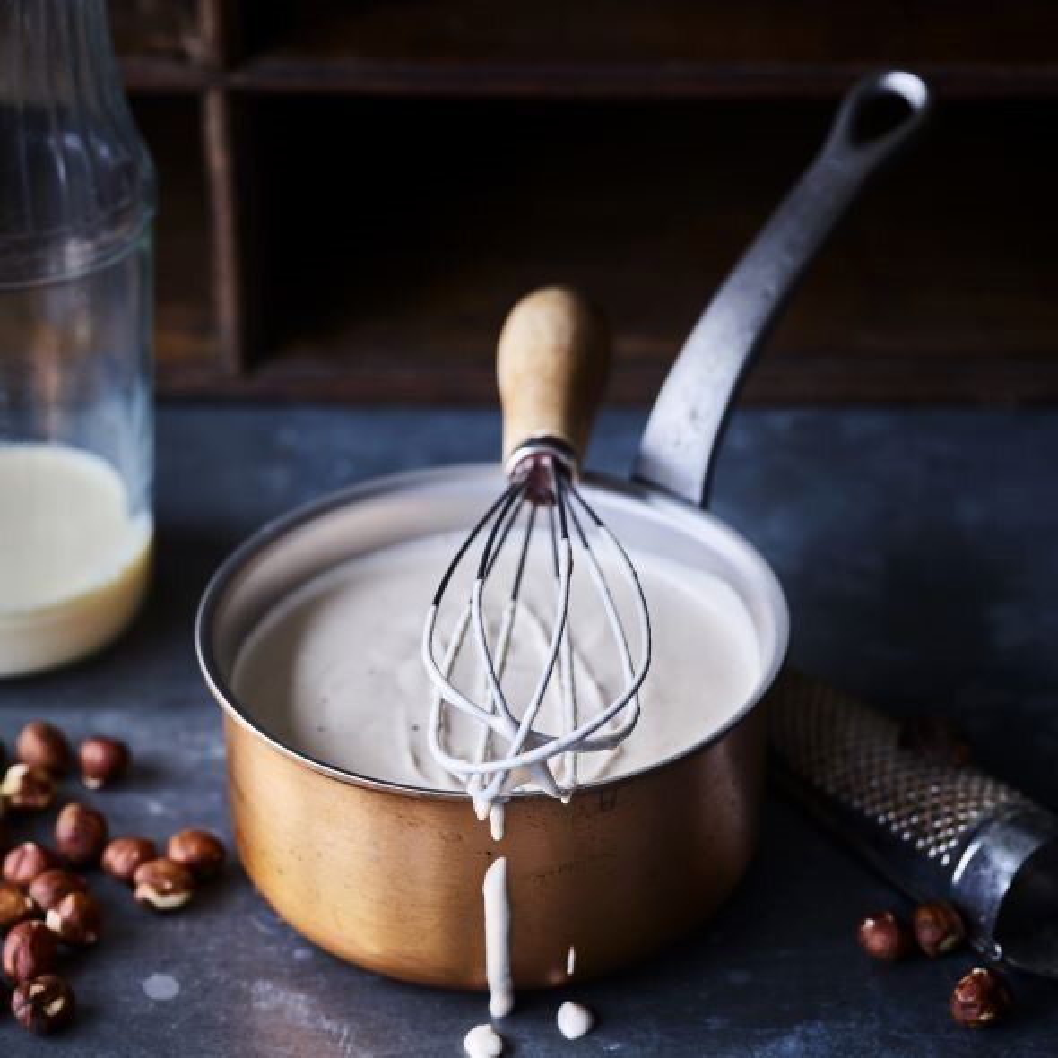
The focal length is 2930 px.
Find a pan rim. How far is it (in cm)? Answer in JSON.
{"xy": [442, 474], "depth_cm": 75.2}
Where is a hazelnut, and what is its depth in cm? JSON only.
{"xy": [935, 739], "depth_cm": 73.1}
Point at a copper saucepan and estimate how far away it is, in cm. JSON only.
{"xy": [619, 825], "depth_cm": 64.3}
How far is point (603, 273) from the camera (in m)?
0.965
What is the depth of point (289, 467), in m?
0.891
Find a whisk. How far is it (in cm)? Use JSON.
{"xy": [572, 538], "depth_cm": 75.1}
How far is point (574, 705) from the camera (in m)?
0.683
